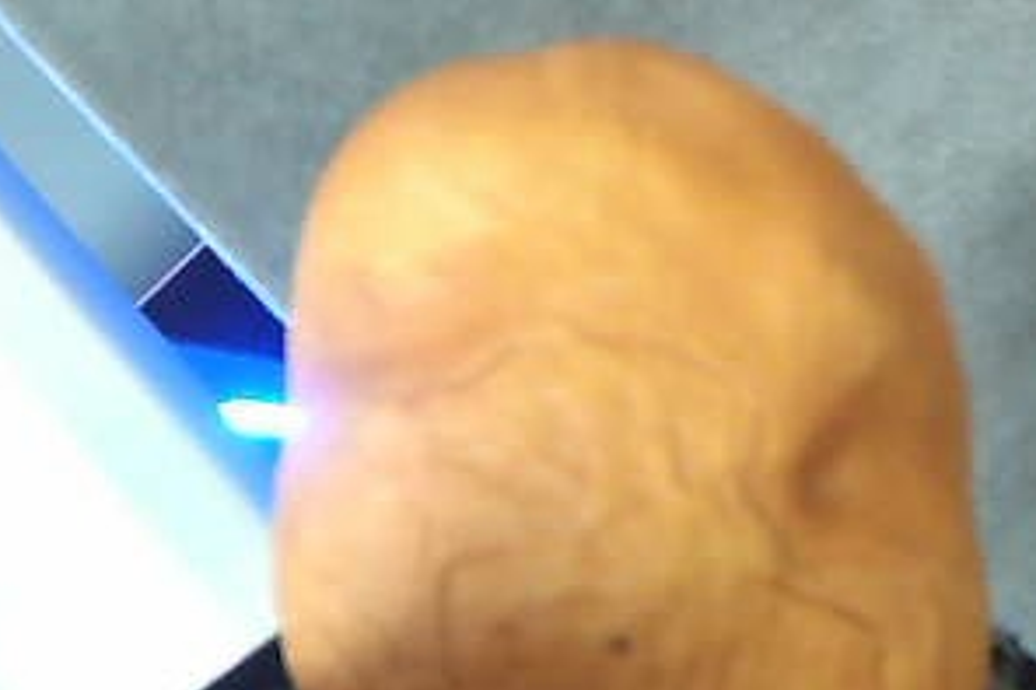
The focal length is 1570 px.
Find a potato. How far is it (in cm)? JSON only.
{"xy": [631, 611], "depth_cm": 9.9}
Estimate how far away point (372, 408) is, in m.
0.104
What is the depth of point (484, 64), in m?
0.114
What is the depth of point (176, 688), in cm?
28.5
